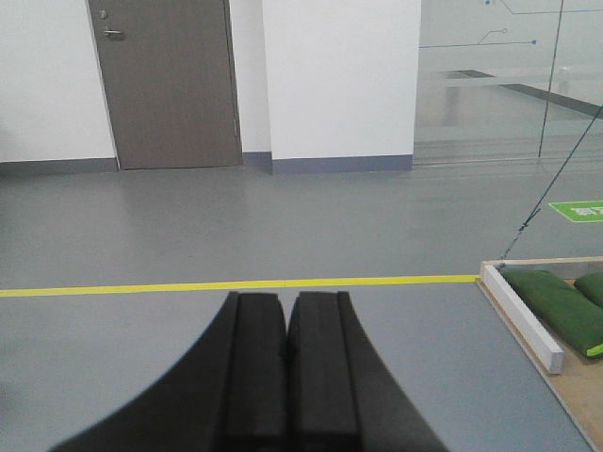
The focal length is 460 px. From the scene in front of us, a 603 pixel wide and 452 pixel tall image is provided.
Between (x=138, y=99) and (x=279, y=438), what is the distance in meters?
3.427

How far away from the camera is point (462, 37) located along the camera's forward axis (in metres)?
2.965

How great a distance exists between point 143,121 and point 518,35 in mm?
2548

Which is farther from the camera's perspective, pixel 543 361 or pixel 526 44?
pixel 526 44

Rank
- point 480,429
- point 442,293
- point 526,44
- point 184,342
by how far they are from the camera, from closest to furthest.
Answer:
point 480,429 → point 184,342 → point 442,293 → point 526,44

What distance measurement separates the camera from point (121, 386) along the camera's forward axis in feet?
4.499

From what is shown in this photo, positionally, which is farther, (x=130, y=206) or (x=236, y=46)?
(x=236, y=46)

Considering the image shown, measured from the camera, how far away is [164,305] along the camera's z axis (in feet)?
5.760

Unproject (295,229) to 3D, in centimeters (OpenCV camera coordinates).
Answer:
(2.8, 12.0, 234.3)

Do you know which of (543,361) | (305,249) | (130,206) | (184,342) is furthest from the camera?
(130,206)

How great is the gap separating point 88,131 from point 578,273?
306.9 centimetres

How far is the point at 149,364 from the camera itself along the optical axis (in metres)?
1.452

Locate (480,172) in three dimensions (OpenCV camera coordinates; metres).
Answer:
(1.227, -0.211, 3.022)

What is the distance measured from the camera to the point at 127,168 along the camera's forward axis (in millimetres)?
3444

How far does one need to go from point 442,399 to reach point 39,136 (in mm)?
3188

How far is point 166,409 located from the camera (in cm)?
8.1

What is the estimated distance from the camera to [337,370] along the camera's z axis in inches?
3.73

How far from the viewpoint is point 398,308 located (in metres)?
1.674

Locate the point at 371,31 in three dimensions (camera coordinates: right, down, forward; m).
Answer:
(0.499, -1.062, 2.855)

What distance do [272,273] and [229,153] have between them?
1.641 metres

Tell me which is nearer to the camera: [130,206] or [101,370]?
[101,370]

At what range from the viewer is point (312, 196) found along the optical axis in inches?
109.04

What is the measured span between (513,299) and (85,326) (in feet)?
4.818
